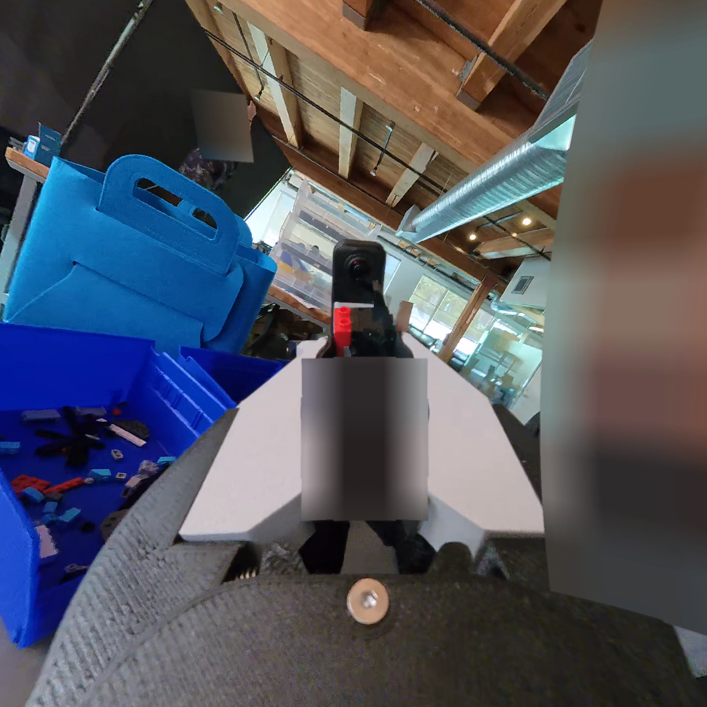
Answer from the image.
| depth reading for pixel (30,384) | 0.40 metres. |
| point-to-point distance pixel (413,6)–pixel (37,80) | 3.07 metres. |
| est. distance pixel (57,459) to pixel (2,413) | 0.09 metres. |
